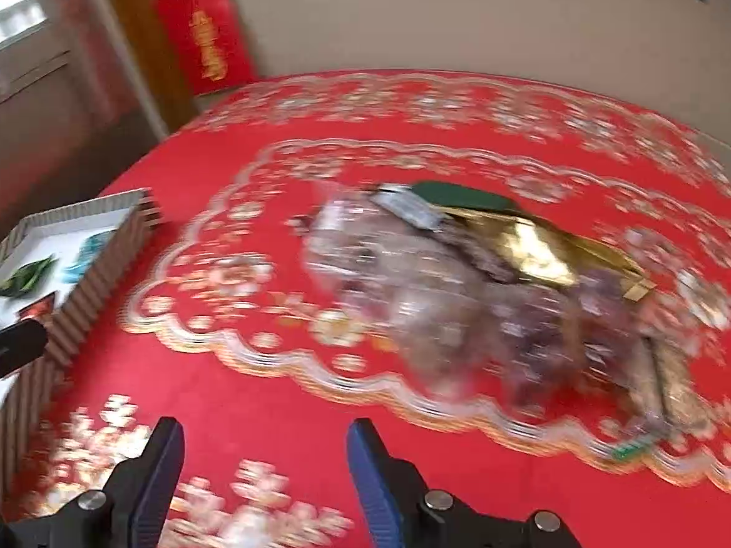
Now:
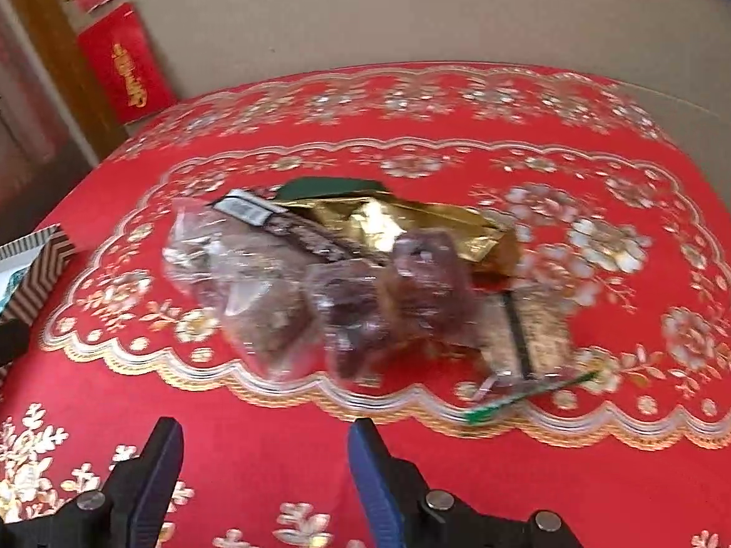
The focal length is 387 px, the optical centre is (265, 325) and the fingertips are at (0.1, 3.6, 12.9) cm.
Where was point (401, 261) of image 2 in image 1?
[587, 297]
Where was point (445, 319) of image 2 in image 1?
[614, 359]
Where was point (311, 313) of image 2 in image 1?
[478, 333]
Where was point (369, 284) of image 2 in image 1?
[557, 316]
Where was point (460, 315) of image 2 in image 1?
[621, 356]
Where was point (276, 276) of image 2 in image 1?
[451, 289]
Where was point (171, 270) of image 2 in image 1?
[312, 261]
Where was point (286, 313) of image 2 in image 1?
[460, 331]
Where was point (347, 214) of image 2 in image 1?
[496, 232]
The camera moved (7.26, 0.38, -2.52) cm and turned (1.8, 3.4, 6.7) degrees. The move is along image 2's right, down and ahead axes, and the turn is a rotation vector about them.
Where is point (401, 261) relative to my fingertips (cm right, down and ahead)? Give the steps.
Same point in image 1: (587, 297)
Lens distortion: too large to triangulate
Depth ≈ 15.9 cm
Right of the camera ≈ 5.9 cm
Down from the camera ≈ -2.8 cm
Offset = (right, down, depth) − fingertips = (5.9, -2.8, 15.9) − (0.1, 3.6, 12.9) = (5.8, -6.4, 3.0) cm
Between the fingers? no
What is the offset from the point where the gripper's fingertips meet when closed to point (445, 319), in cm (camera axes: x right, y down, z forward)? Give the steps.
Same point in image 1: (614, 359)
Lens distortion: too large to triangulate
Depth ≈ 15.3 cm
Right of the camera ≈ 7.7 cm
Down from the camera ≈ -0.3 cm
Offset = (right, down, depth) − fingertips = (7.7, -0.3, 15.3) − (0.1, 3.6, 12.9) = (7.6, -3.9, 2.4) cm
Between the fingers? no
